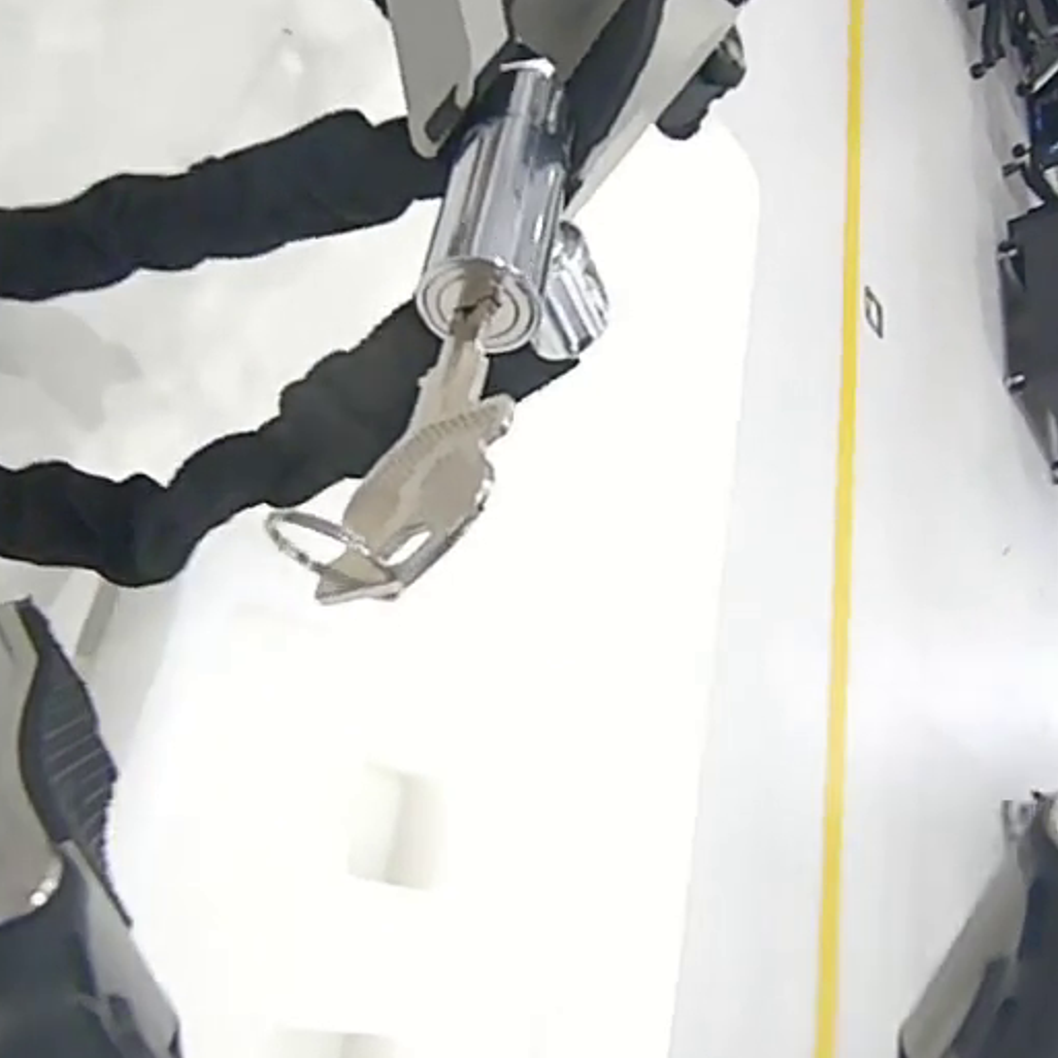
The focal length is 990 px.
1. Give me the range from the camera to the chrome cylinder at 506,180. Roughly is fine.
Depth: 6 in.
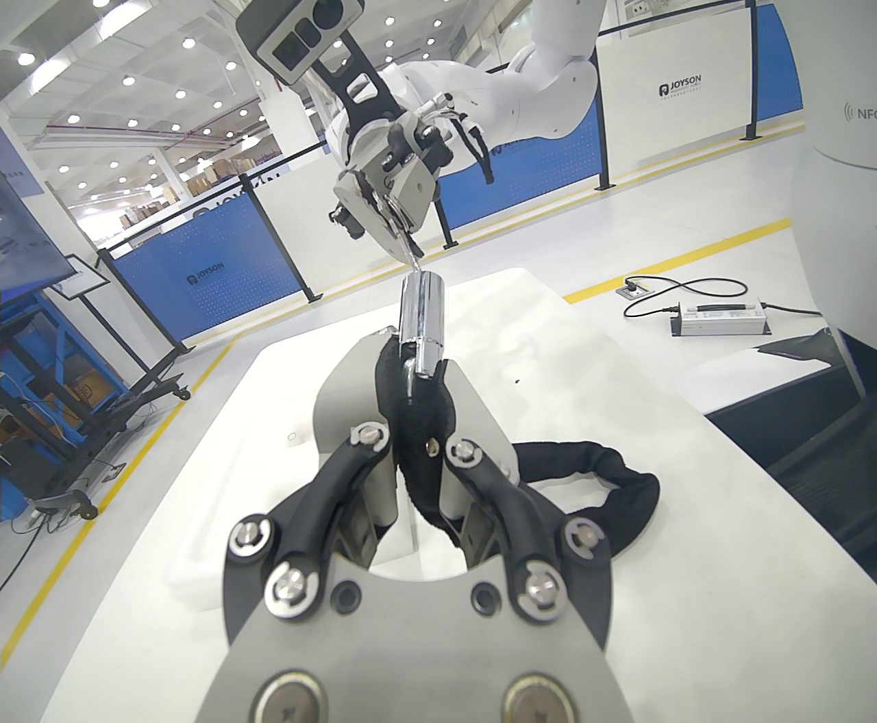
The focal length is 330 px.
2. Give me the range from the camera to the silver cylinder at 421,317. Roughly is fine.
Depth: 5 in.
